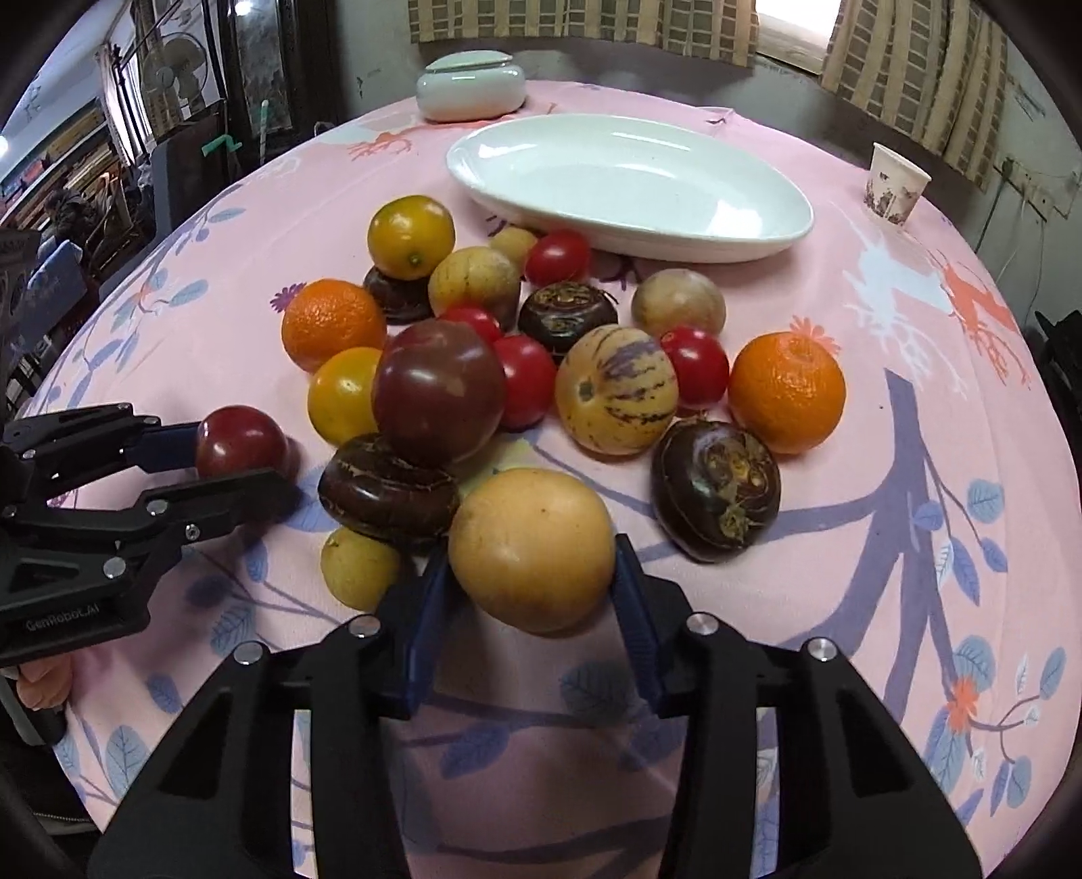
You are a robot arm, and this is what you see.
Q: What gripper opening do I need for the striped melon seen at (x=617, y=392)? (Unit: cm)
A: approx. 3.9 cm
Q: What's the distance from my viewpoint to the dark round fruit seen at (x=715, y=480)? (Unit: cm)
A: approx. 11.1 cm
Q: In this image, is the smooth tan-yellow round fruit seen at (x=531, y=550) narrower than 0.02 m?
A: nope
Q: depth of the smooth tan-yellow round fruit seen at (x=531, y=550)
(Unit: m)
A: approx. 0.095 m
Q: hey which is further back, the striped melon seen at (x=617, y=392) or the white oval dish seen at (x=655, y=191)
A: the white oval dish
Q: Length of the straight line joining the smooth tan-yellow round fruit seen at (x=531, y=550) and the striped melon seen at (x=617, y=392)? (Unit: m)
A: approx. 0.053 m
